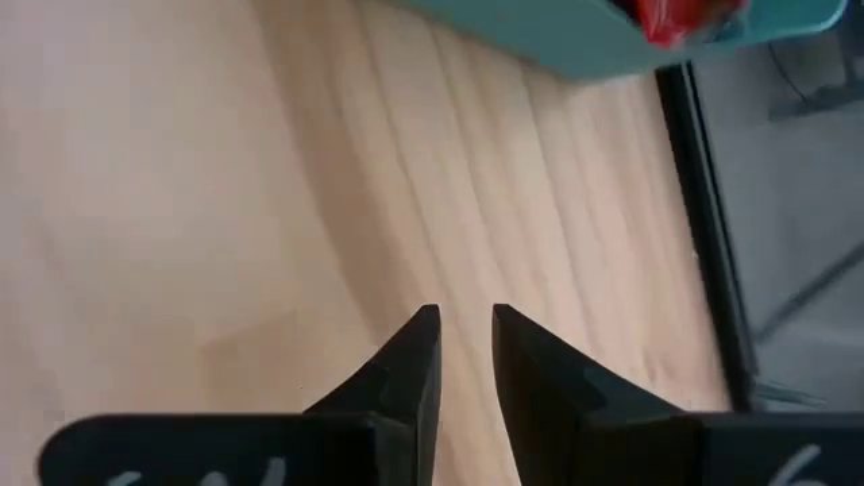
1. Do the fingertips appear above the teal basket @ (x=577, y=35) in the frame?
No.
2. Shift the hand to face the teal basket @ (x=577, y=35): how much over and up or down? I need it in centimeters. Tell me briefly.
Just 6.7 cm right and 7.8 cm up.
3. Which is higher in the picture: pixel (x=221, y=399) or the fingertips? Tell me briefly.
The fingertips are higher in the picture.
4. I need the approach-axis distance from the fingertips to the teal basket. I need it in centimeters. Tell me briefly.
Close to 15.8 cm.
